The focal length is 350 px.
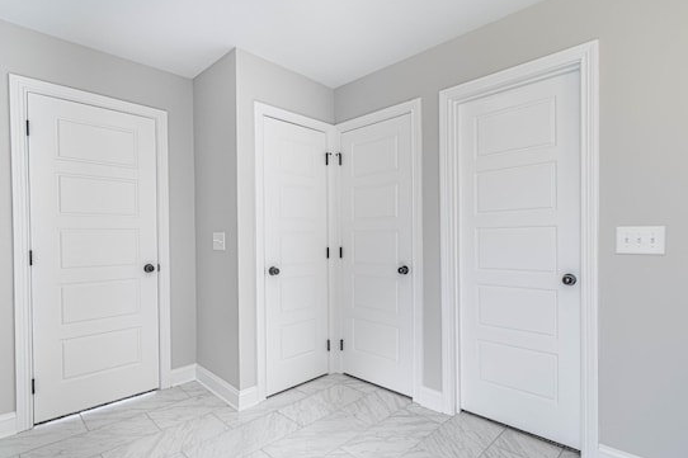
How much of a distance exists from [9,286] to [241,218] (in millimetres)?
1415

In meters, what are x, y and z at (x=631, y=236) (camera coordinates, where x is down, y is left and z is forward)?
(0.04, -1.38, 1.64)

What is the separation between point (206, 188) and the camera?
2845 mm

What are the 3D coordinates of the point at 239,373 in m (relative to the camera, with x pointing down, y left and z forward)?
(1.01, 0.72, 2.47)

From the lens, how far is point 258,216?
102 inches

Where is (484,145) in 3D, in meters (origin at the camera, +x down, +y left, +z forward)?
(-0.53, -0.89, 2.21)

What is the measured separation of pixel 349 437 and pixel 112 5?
285 cm

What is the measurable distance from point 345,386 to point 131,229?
204cm

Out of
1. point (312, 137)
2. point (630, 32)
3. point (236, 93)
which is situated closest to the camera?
point (630, 32)

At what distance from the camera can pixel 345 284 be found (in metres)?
3.01

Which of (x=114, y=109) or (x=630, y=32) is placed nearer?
(x=630, y=32)

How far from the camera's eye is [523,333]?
6.75 feet

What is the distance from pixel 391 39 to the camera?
7.71 ft

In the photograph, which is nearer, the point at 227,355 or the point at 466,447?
the point at 466,447

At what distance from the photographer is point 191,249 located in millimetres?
2991

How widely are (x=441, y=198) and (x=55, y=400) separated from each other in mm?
2853

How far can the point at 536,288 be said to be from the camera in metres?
2.01

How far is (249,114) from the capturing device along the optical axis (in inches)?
101

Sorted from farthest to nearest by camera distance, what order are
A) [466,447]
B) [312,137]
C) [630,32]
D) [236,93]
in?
1. [312,137]
2. [236,93]
3. [466,447]
4. [630,32]

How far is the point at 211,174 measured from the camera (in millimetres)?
2786

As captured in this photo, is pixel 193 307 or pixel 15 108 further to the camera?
pixel 193 307

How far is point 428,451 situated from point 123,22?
10.2ft

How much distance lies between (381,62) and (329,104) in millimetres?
615
